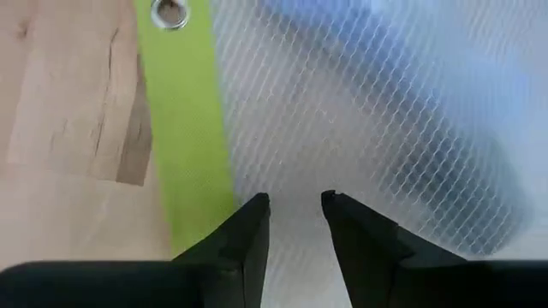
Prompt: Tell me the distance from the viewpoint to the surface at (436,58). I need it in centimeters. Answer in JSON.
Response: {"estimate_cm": 11.6}

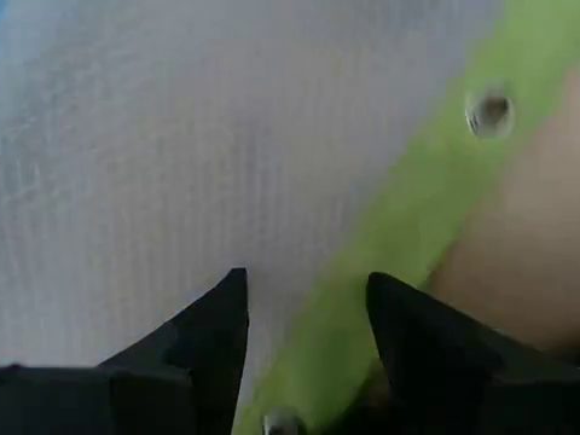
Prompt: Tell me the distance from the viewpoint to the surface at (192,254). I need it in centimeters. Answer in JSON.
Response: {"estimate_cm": 11.5}

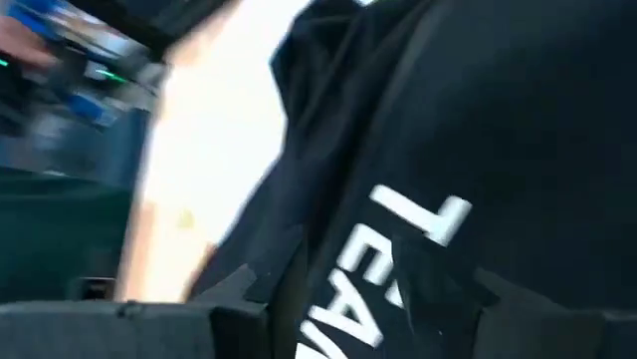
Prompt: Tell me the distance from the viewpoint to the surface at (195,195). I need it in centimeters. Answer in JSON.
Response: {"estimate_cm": 40.9}

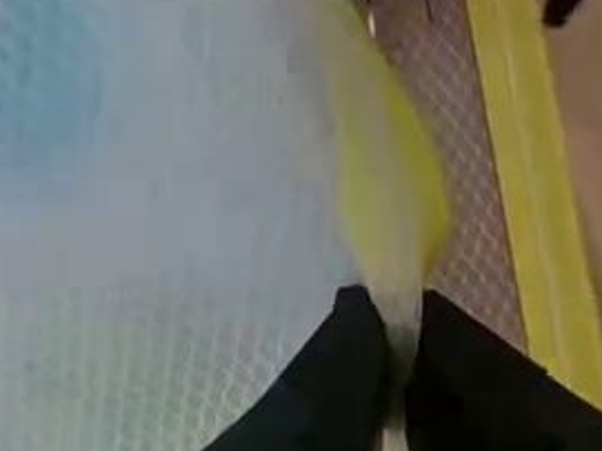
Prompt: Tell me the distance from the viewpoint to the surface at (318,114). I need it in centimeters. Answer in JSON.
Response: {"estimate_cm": 13.9}

